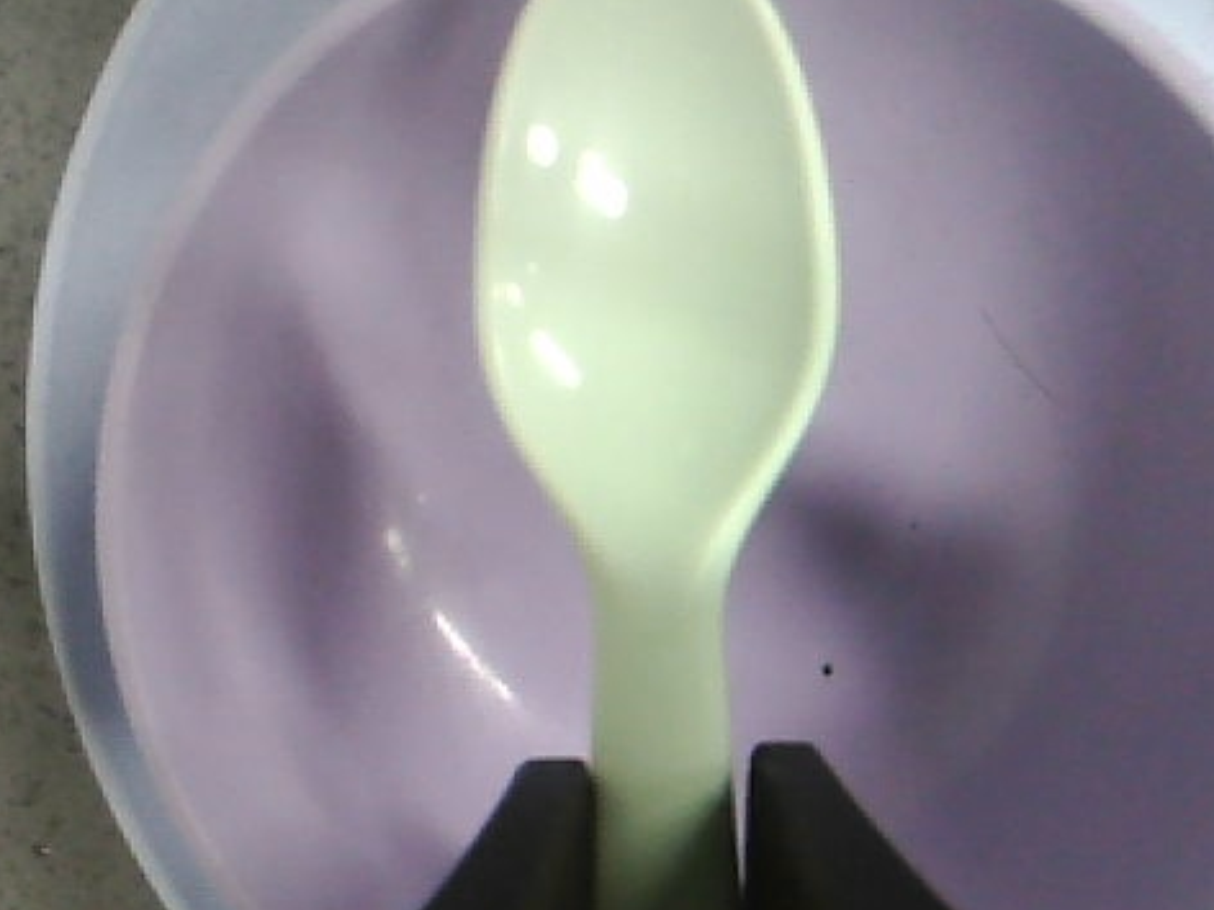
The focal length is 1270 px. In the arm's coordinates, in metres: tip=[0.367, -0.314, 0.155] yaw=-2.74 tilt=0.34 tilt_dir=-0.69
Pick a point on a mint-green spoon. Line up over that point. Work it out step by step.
Mint-green spoon: at (657, 250)
Going straight down, the gripper lands at: (671, 833)
Error right in the picture: about -0.003 m
Error up in the picture: about 0.056 m
Picture right, in the arm's axes = (cos(yaw), sin(yaw)) = (cos(-2.74), sin(-2.74)) = (-0.920, -0.391)
Picture up, in the arm's axes = (-sin(yaw), cos(yaw)) = (0.391, -0.920)
Move = error right * picture right + error up * picture up = -0.003 * (-0.920, -0.391) + 0.056 * (0.391, -0.920) = (0.025, -0.050) m
Goal = tip + move = (0.367, -0.314) + (0.025, -0.050) = (0.392, -0.364) m
Distance to move = sqrt(0.025^2 + (-0.050)^2) = 0.056 m
Lined up before the move (within 0.02 m)? 0.056 >= 0.02, so no
